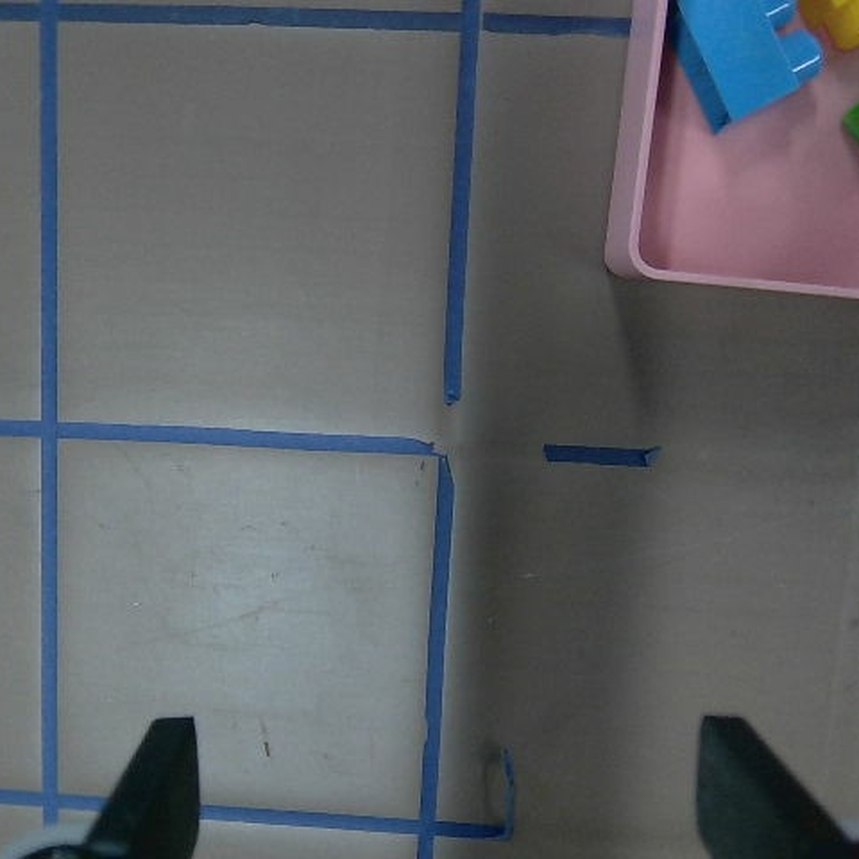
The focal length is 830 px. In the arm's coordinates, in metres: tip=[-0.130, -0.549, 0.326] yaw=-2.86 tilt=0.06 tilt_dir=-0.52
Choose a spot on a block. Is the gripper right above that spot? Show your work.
Block: pixel (739, 63)
Spot straight below the gripper: (439, 491)
Error right in the image ≈ 0.157 m
Error up in the image ≈ 0.223 m
Image right, in the arm's axes = (cos(yaw), sin(yaw)) = (cos(-2.86), sin(-2.86)) = (-0.961, -0.278)
Image up, in the arm's axes = (-sin(yaw), cos(yaw)) = (0.278, -0.961)
Move = error right * image right + error up * image up = 0.157 * (-0.961, -0.278) + 0.223 * (0.278, -0.961) = (-0.089, -0.258) m
Goal = tip + move = (-0.130, -0.549) + (-0.089, -0.258) = (-0.219, -0.807) m
Length of the move = sqrt((-0.089)^2 + (-0.258)^2) = 0.273 m
Lined up (within 0.02 m)? 0.273 >= 0.02, so no
